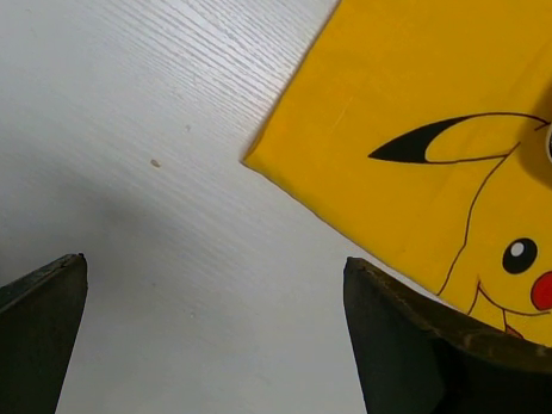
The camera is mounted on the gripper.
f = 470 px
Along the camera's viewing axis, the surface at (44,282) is 11.3 cm out.
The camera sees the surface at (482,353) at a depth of 7.6 cm.
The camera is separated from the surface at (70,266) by 13.2 cm.
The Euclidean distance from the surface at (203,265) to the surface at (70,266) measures 17.8 cm.
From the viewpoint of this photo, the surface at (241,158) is 30.0 cm away.
